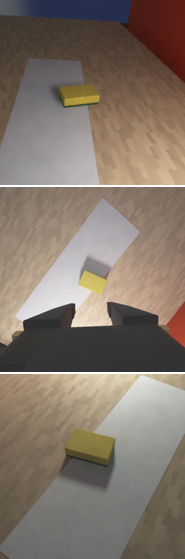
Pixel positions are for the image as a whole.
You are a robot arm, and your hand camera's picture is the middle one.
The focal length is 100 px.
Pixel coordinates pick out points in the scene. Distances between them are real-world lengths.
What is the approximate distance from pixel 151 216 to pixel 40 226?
47.9 centimetres

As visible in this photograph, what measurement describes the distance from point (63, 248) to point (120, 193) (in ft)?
1.09

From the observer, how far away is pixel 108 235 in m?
0.42

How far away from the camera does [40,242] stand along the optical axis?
0.41 meters

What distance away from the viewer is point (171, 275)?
0.45 meters

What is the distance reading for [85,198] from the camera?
1.302ft

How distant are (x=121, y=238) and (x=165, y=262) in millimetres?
232

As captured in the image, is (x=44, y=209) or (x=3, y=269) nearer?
(x=44, y=209)

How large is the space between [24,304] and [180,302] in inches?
29.79

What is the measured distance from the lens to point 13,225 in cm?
40.3

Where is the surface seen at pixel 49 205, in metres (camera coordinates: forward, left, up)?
(0.397, 0.178, 0.306)

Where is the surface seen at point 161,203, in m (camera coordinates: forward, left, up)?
(0.408, -0.295, 0.323)

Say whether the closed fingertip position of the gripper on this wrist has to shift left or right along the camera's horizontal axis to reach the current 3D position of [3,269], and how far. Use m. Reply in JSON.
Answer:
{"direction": "left", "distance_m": 0.397}

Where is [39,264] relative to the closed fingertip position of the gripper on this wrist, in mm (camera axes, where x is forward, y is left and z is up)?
(278, 234, 111)

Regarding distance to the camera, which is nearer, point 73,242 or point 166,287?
point 73,242

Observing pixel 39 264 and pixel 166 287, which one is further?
pixel 166 287

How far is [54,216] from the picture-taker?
403 millimetres

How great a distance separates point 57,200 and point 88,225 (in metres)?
0.16

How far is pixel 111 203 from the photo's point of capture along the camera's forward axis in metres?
0.40

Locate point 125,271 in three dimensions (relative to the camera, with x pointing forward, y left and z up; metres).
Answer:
(0.442, -0.154, 0.039)

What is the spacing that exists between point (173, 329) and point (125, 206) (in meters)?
0.66

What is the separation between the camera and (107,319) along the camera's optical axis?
47.2 cm

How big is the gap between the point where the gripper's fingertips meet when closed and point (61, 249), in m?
0.35

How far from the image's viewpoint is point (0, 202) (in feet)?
1.28
